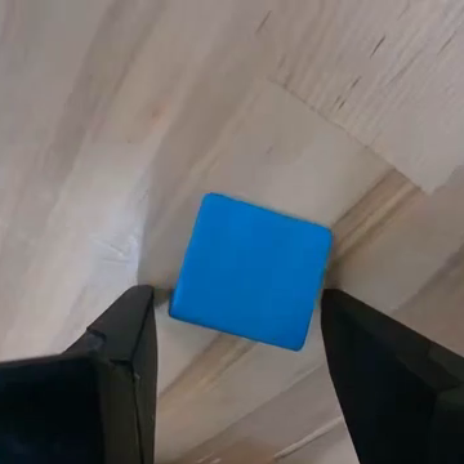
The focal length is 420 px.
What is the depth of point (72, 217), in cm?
9.7
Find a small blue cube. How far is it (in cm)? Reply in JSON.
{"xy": [249, 284], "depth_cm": 9.3}
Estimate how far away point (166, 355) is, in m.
0.12
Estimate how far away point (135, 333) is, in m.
0.07
